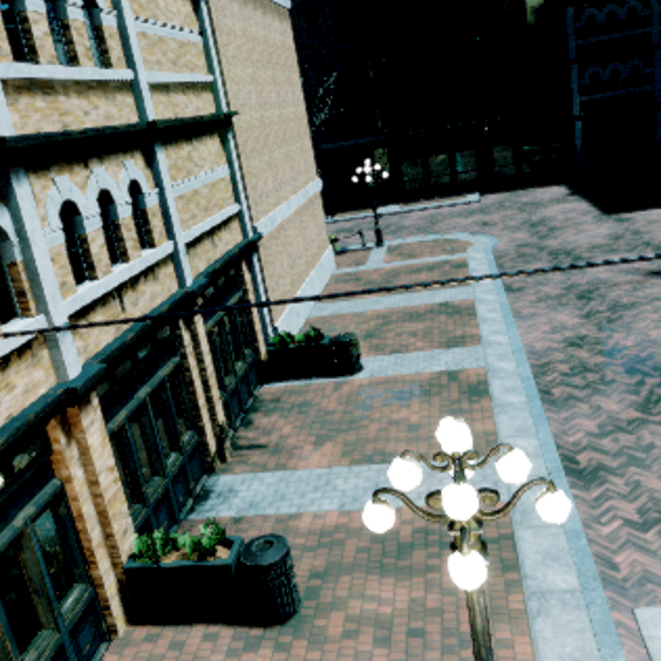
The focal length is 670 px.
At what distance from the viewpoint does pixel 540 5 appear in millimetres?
33532

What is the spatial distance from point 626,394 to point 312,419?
605 centimetres

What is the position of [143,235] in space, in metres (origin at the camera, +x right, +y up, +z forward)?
(-3.03, 1.57, 10.76)

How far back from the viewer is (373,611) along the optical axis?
27.7 ft

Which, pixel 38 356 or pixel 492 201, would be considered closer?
pixel 38 356

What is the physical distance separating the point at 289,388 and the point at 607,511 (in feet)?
25.1

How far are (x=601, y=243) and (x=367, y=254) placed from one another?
8898 millimetres

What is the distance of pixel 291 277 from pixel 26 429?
1290 cm

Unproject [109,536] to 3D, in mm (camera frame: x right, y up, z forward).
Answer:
(-2771, -2558, 8612)

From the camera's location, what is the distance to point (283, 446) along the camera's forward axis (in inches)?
506

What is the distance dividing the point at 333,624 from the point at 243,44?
14.3 metres

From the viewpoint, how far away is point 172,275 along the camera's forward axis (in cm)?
1135

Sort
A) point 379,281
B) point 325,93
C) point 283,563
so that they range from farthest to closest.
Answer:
point 325,93 → point 379,281 → point 283,563

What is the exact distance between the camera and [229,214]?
14.2 metres

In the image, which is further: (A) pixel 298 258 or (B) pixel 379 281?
(B) pixel 379 281

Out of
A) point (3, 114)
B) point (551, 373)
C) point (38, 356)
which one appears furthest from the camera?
point (551, 373)

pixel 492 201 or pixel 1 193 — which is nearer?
pixel 1 193

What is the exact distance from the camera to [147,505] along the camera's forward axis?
33.0 ft

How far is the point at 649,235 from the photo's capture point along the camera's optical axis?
23021 millimetres

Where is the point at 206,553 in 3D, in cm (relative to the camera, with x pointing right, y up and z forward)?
(-153, -271, 845)

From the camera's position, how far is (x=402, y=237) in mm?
29719

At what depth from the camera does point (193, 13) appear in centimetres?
1354

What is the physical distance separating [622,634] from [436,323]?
10856 mm
